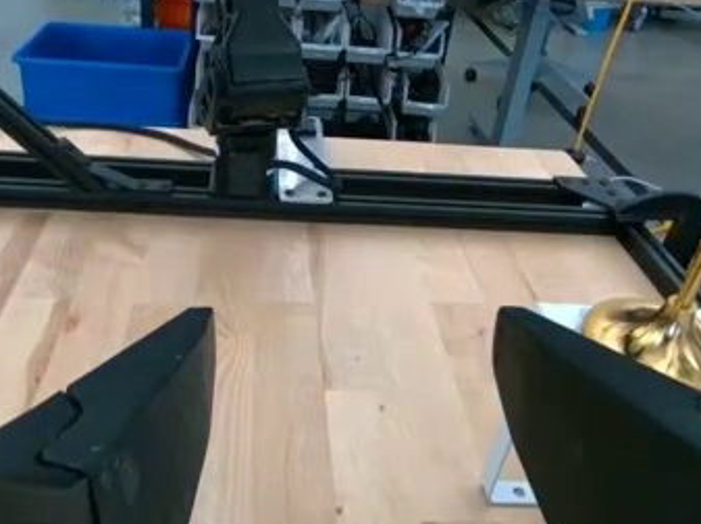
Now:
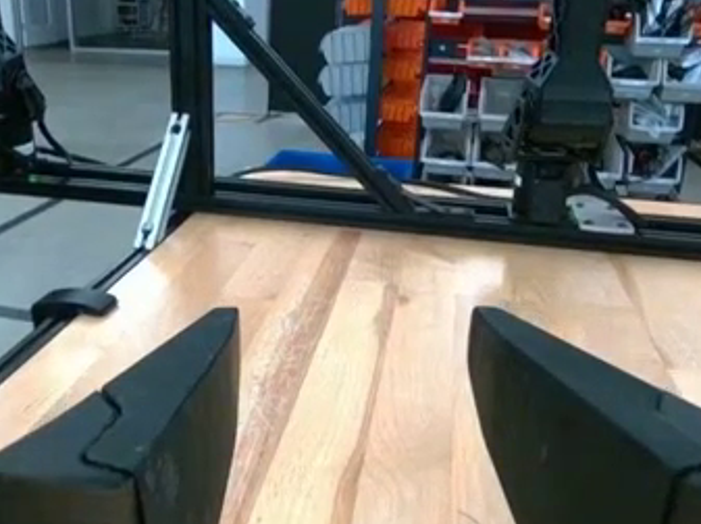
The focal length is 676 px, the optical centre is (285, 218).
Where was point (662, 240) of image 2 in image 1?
[358, 207]
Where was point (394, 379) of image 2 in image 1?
hidden
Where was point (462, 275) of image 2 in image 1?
[149, 274]
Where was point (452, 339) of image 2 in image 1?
hidden
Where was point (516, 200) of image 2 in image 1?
[218, 169]
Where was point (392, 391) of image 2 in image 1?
hidden
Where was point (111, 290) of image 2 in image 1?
out of view
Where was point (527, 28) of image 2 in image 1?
out of view
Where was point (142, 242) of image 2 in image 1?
out of view
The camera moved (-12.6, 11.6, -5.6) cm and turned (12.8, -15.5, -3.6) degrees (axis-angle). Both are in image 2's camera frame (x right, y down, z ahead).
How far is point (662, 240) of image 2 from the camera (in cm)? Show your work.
Match in image 1: (358, 207)
Lens distortion: small
Corrected for the turn = (358, 207) rotated by (-12.8, 15.5, 3.6) degrees = (554, 377)
Shift in y = 377 − 240 = 137 px
Pixels from centre = 377 − 218 = 159 px
Depth = (focal length × move down − pixels from centre × move ahead) ÷ shift = (676 × 11.6 − 159 × (-5.6)) ÷ 137 = (7841.6 − (-890.4)) ÷ 137 = 8732 ÷ 137 = 63.7 cm
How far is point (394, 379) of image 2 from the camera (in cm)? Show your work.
Match in image 1: hidden, so can't triangulate
Depth ≈ 43.8 cm
